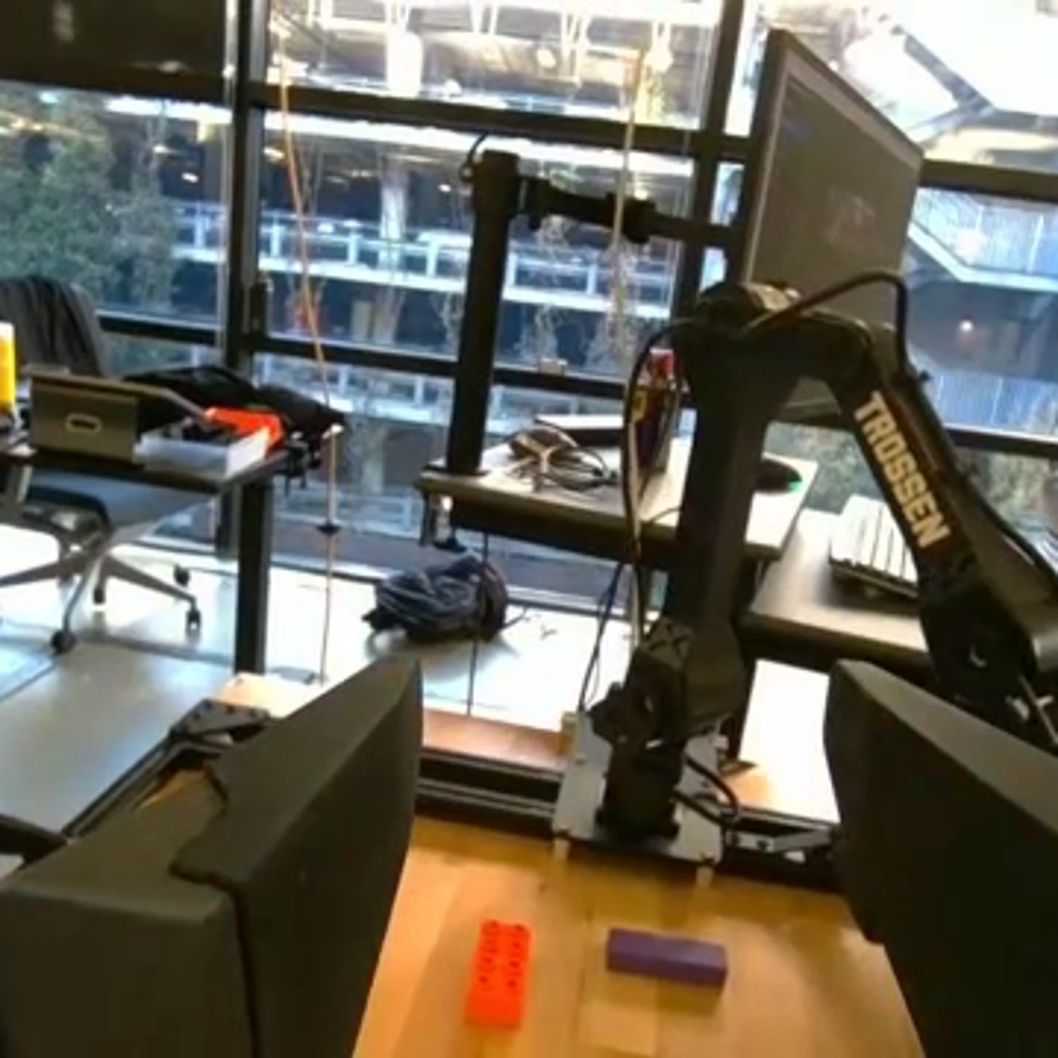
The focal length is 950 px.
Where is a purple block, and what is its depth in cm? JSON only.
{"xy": [686, 959], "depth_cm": 59.0}
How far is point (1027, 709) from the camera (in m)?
0.526
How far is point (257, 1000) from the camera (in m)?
0.062
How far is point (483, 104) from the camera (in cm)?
326.6
